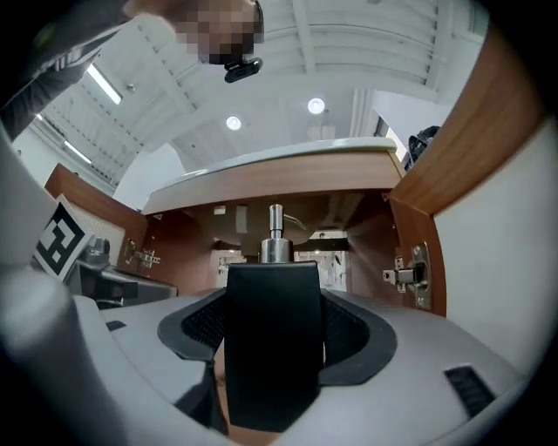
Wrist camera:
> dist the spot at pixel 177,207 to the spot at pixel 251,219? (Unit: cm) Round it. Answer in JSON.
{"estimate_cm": 15}
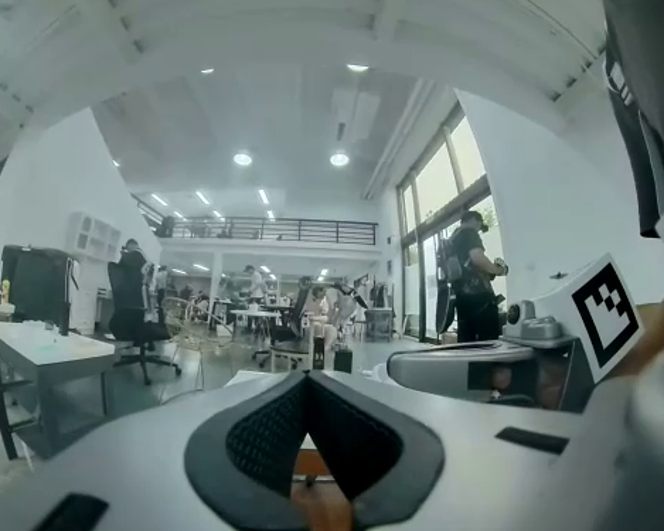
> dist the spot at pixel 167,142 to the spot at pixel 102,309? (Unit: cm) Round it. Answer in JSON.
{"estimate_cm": 530}
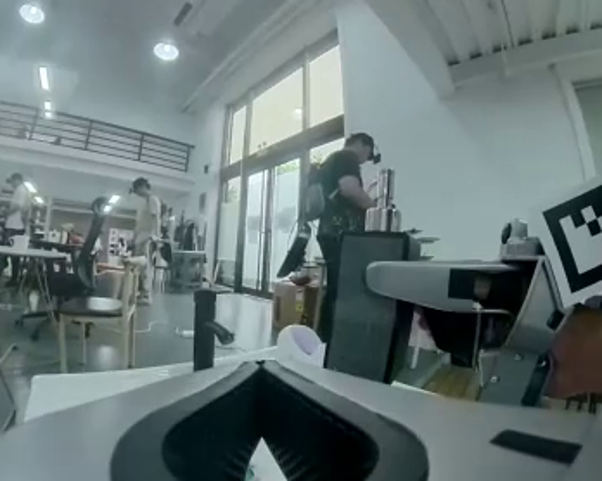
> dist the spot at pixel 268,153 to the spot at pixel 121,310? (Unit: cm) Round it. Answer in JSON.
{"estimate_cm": 393}
